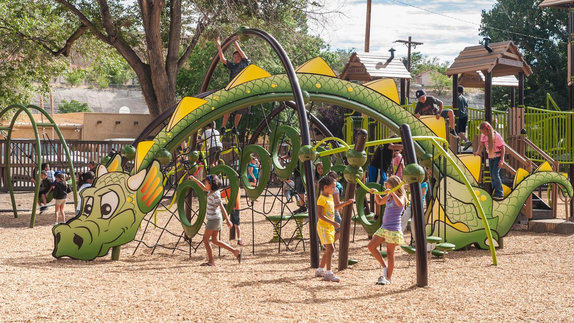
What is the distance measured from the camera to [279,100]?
8.98m

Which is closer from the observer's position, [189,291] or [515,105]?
[189,291]

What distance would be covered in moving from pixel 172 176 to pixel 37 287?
41.2ft

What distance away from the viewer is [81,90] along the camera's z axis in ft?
248

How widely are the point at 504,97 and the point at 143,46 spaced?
830 inches

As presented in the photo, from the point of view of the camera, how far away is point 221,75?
26.6m

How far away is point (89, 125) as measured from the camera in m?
40.6

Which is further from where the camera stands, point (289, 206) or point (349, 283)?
point (289, 206)

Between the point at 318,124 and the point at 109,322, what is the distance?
7090 millimetres

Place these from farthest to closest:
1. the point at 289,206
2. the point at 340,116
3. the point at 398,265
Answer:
the point at 340,116 > the point at 289,206 > the point at 398,265

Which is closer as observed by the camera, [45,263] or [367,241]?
[45,263]

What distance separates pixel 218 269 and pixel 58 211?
6.13 meters

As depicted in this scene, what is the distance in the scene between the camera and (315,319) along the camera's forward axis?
5365 millimetres

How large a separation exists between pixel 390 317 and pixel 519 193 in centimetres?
485

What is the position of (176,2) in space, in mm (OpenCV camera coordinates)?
(-3291, -4736, 17569)

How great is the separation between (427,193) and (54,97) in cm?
7094

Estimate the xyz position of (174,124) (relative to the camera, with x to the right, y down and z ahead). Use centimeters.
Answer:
(-169, -56, 890)

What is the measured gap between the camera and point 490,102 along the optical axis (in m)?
12.8

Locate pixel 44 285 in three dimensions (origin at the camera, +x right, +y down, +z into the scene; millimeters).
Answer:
(-2748, 1396, 6768)

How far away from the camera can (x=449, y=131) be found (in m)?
12.4

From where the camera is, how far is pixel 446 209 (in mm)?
8762

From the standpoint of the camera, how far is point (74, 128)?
40.1m

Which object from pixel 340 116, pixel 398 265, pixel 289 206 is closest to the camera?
pixel 398 265
